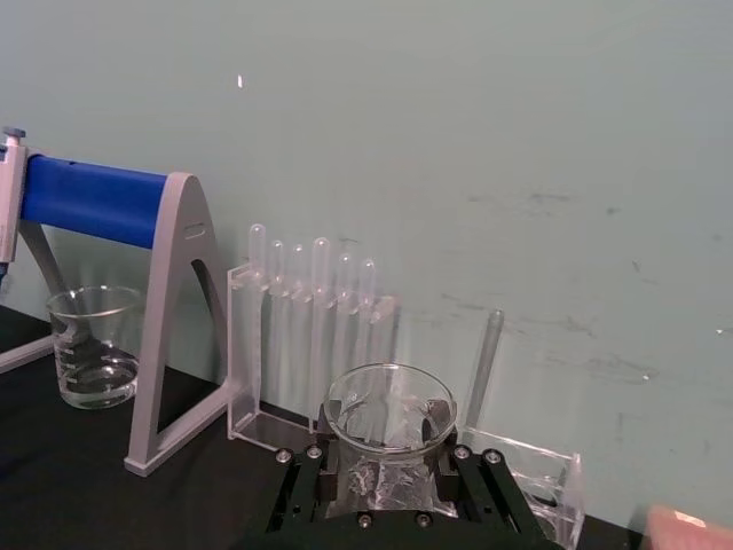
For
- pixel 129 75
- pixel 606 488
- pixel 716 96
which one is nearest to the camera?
pixel 716 96

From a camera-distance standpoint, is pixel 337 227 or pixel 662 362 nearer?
pixel 662 362

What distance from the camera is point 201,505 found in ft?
1.279

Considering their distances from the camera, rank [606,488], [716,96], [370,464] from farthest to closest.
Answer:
[606,488] → [716,96] → [370,464]

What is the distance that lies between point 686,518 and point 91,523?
0.478 metres

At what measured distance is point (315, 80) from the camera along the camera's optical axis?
0.411m

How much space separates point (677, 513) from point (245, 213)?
474 mm

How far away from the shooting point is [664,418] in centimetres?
36.7

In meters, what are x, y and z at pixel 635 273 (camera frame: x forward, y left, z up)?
(0.346, -0.210, 0.002)

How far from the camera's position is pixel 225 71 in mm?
449

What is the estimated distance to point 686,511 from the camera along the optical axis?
0.379 meters

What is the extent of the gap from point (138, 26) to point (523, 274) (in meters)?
0.470

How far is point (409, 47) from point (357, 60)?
0.047 metres

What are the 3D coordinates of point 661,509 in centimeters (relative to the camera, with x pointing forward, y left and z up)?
(36.2, -24.1, -19.0)

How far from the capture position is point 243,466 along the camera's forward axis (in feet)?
1.431

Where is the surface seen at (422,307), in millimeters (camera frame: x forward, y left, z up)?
(429, -55, -31)

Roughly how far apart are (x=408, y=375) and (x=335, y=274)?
245mm

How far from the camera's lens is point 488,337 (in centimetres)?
40.9

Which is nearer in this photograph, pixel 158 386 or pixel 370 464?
pixel 370 464

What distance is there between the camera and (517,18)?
13.03 inches

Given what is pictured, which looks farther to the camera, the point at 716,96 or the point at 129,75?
the point at 129,75

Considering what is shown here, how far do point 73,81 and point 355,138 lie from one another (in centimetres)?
37.9

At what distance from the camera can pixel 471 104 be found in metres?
0.361
